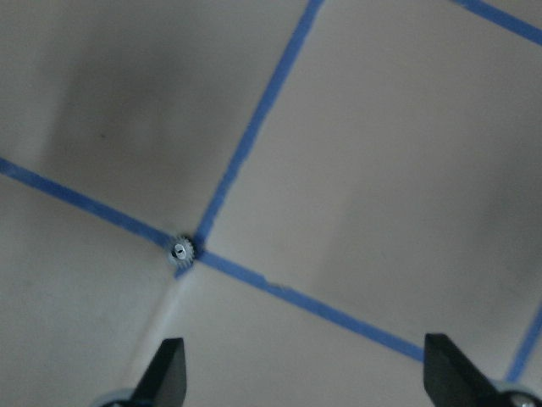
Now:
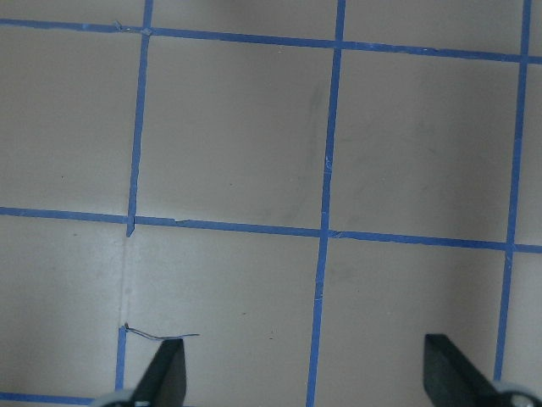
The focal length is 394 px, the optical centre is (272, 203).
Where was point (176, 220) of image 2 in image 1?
[267, 281]
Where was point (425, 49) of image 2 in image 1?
out of view
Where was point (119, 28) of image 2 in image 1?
out of view
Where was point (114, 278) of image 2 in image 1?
[126, 338]
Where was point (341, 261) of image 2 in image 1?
out of view
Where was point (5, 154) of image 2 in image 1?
[19, 61]
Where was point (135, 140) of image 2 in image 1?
[249, 120]
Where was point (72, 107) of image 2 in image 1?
[163, 24]
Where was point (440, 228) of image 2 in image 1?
out of view
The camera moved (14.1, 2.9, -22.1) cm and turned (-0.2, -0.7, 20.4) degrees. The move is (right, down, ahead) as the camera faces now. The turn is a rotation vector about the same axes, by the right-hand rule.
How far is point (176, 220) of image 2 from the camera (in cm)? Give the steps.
Match in image 1: (267, 281)
Lens distortion: small
Without the rotation = (267, 281) rotated by (0.2, 0.7, -20.4) degrees = (299, 276)
Shift in x = 299 − 176 = 123 px
Pixels from centre = 299 − 272 = 27 px
Depth = (focal length × move right − pixels from centre × move ahead) / shift = (394 × 14.1 − 27 × (-22.1)) / 123 = (5555.4 − (-596.7)) / 123 = 6152.1 / 123 = 50.0 cm
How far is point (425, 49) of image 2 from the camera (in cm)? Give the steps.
Match in image 1: out of view, so can't triangulate
Depth ≈ 49.8 cm
